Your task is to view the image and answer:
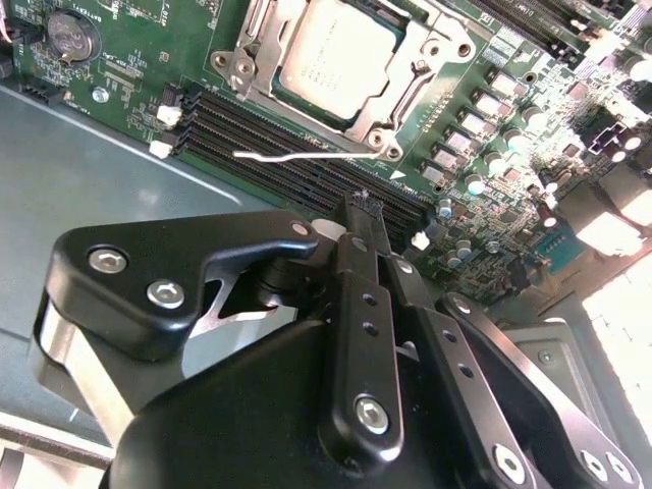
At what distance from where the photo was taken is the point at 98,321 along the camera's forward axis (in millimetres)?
69

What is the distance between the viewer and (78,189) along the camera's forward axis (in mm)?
184

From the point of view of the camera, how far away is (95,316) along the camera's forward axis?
6.9cm

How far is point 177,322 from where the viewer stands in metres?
0.069

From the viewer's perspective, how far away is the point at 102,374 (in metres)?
0.067

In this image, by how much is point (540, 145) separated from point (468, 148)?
0.034m

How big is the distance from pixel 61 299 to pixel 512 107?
189 millimetres

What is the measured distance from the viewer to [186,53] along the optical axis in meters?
0.188

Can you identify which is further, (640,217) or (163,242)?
(640,217)

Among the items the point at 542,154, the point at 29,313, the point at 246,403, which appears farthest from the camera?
the point at 542,154

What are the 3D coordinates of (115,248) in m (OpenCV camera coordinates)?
(-0.040, 0.001, 0.077)

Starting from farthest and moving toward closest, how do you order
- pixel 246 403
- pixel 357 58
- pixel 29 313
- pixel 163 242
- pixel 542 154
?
pixel 542 154 > pixel 357 58 > pixel 29 313 > pixel 163 242 > pixel 246 403

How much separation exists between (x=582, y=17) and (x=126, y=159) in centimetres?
21.6

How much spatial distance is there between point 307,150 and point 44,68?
5.48 inches

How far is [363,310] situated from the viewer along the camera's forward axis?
0.088m

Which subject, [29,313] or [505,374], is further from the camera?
[29,313]

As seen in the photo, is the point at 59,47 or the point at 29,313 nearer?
the point at 29,313

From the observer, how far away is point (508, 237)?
0.756 feet

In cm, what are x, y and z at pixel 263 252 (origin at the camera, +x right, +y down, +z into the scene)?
(-1.5, 0.2, 10.1)

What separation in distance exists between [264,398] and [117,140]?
7.80 inches

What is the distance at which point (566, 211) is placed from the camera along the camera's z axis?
20.3 cm

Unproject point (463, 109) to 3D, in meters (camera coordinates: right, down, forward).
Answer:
(0.064, -0.062, 0.187)

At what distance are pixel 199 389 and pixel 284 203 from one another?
0.177 meters
